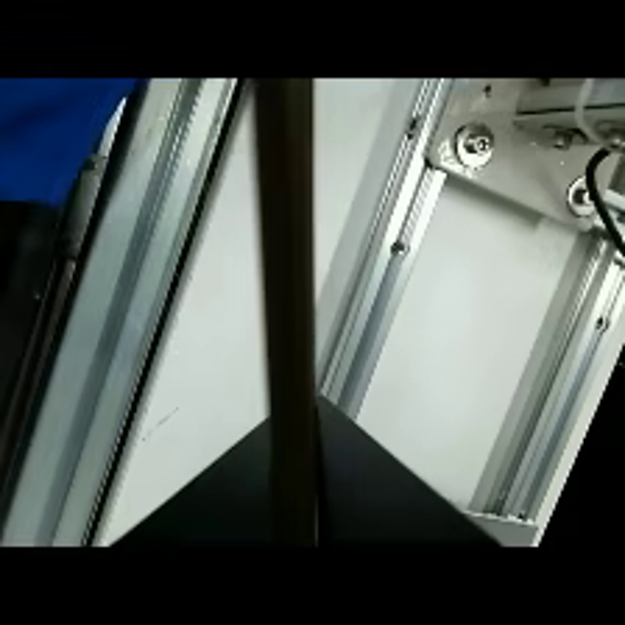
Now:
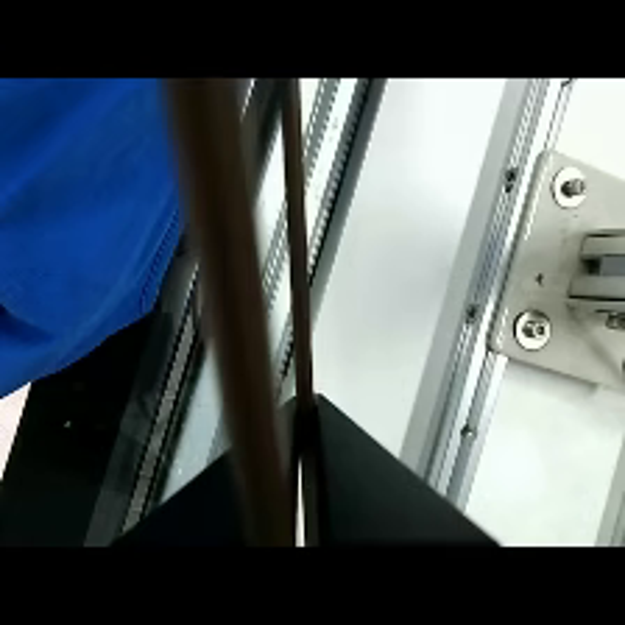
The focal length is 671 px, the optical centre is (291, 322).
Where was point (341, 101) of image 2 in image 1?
out of view
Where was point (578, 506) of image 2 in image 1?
[508, 342]
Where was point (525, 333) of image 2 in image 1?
[467, 148]
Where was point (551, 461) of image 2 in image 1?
[484, 294]
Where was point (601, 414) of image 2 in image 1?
[541, 250]
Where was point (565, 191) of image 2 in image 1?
out of view
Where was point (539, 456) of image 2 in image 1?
[473, 287]
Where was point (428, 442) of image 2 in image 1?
[357, 261]
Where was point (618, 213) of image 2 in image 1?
out of view
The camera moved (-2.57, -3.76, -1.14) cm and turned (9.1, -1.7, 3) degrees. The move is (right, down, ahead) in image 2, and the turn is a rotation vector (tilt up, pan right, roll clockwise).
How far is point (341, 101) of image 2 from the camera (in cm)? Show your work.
Match in image 1: out of view, so can't triangulate
Depth by eye ≈ 30.0 cm
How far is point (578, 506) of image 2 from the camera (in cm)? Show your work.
Match in image 1: (508, 342)
Lens distortion: small
Corrected for the turn = (508, 342) rotated by (-9.1, 1.7, -3) degrees = (538, 438)
Parallax in y = 438 - 506 = -68 px
Pixels from centre = 438 - 322 = 116 px
Depth = (focal length * move down - pixels from centre * move ahead) / parallax = (671 * (-3.76) - 116 * (-1.14)) / (-68) = (-2522.96 - (-132.24)) / (-68) = -2390.72 / (-68) = 35.2 cm
